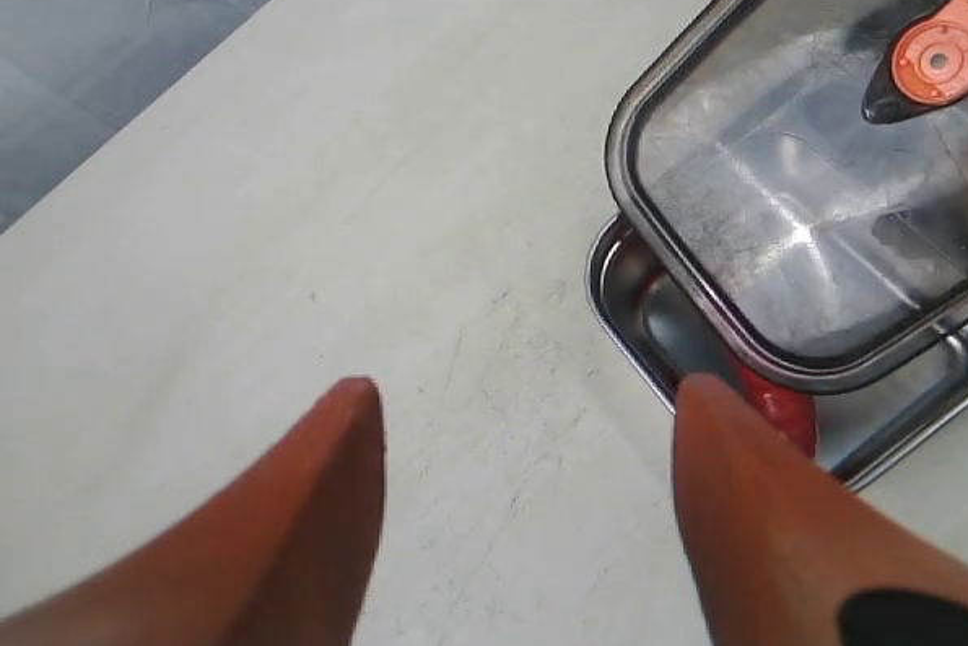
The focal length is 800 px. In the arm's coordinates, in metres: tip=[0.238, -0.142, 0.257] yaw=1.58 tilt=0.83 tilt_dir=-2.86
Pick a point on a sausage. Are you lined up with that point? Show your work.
Sausage: pixel (789, 409)
Going straight down, the gripper lands at: (696, 545)
Gap right in the image ≈ 0.046 m
Gap up in the image ≈ 0.052 m
Image right, in the arm's axes = (cos(yaw), sin(yaw)) = (cos(1.58), sin(1.58)) = (-0.009, 1.000)
Image up, in the arm's axes = (-sin(yaw), cos(yaw)) = (-1.000, -0.009)
Move = gap right × image right + gap up × image up = 0.046 × (-0.009, 1.000) + 0.052 × (-1.000, -0.009) = (-0.052, 0.046) m
Goal = tip + move = (0.238, -0.142) + (-0.052, 0.046) = (0.186, -0.096) m
Distance to move = √((-0.052)² + 0.046²) = 0.069 m
Lined up (within 0.02 m)? 0.069 ≥ 0.02, so no
